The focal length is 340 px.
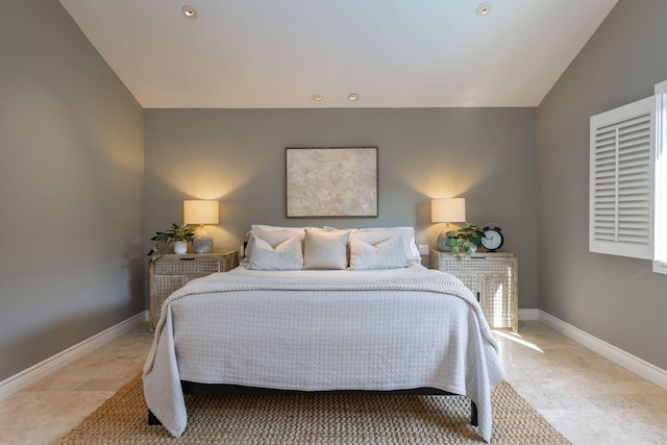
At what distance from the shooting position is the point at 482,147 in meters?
3.82

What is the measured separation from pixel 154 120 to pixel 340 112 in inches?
81.4

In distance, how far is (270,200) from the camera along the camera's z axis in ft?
12.6

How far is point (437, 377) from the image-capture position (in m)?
1.78

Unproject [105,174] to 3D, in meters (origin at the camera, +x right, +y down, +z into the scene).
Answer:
(-2.13, -0.45, 3.20)

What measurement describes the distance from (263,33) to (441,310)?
262cm

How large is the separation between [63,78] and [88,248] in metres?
1.39

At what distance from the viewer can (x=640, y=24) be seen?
2451mm

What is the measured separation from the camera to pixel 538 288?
380cm

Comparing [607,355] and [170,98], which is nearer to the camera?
[607,355]

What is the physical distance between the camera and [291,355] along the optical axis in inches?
70.7

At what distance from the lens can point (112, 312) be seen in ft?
10.8

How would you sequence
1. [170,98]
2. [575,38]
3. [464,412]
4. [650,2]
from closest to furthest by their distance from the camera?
[464,412], [650,2], [575,38], [170,98]

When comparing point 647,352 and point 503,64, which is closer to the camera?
point 647,352

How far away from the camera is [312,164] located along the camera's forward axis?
3816 mm

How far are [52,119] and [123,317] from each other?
1959 mm

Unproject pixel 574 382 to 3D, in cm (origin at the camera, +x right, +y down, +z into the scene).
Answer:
(164, 109, 232)

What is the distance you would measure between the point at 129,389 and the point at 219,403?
0.69 m

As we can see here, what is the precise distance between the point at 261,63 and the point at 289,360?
2.67m

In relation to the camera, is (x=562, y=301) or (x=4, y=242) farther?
(x=562, y=301)

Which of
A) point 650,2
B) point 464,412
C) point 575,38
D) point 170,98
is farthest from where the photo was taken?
point 170,98

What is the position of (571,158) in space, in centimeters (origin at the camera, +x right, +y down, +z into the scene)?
(222, -59, 319)

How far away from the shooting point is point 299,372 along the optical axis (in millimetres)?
1793
